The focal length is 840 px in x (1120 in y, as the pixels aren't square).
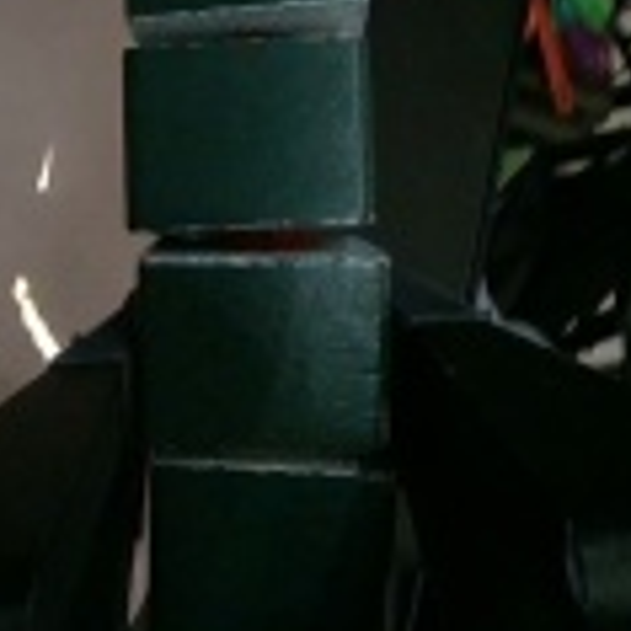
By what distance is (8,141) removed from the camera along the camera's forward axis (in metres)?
0.251

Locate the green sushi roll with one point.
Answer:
(248, 131)

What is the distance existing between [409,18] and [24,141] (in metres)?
0.199

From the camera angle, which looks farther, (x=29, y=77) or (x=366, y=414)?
(x=29, y=77)

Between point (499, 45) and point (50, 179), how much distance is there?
262 mm

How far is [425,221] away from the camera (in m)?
0.393

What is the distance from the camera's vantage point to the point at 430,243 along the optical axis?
1.297 ft

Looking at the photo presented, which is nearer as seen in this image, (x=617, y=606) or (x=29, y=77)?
(x=617, y=606)

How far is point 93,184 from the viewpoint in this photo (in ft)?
0.892

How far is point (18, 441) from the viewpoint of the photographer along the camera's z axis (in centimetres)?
9.3

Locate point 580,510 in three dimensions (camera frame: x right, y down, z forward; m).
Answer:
(0.024, 0.013, 0.080)

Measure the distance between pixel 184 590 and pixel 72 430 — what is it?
2.4cm

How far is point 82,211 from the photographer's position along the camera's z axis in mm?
270

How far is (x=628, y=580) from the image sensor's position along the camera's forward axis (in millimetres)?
77

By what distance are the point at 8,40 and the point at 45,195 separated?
0.039m

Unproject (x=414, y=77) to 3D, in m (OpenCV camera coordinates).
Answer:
(0.046, -0.083, 0.387)

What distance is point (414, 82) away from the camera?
387 mm
